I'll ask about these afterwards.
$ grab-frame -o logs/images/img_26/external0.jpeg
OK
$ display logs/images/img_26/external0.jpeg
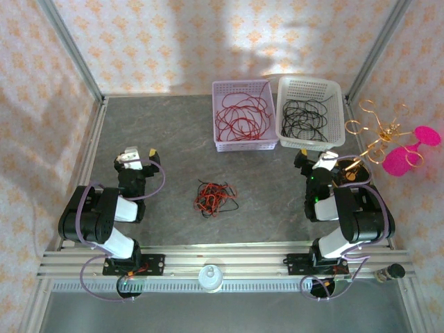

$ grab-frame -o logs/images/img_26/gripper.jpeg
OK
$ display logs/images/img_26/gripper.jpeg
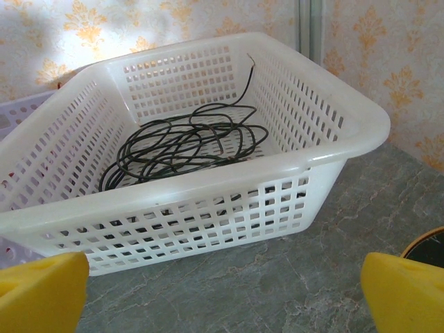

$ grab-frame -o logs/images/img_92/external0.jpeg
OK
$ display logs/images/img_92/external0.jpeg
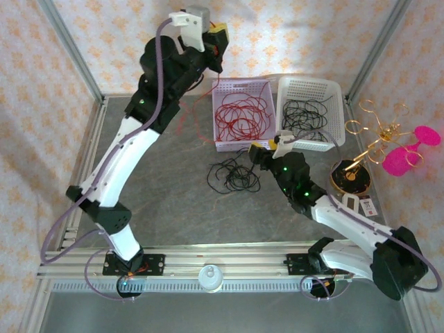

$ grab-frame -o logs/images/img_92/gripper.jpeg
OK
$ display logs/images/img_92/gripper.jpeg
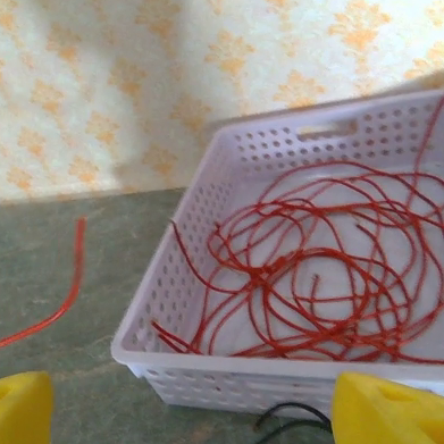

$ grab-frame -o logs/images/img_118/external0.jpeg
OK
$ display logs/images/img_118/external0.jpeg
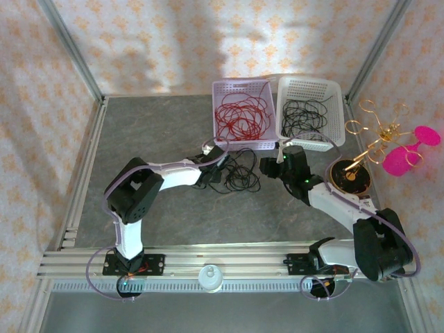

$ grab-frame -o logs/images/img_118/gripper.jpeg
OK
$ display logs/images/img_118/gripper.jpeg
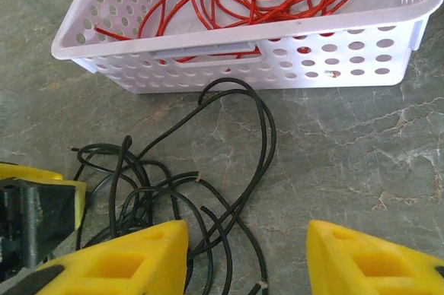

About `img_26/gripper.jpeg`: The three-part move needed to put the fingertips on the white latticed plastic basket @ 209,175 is 0.3 inches left, 0.4 inches up and 1.9 inches forward.
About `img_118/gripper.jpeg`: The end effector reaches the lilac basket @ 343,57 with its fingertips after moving 2.2 inches right, 1.2 inches up and 4.2 inches forward.
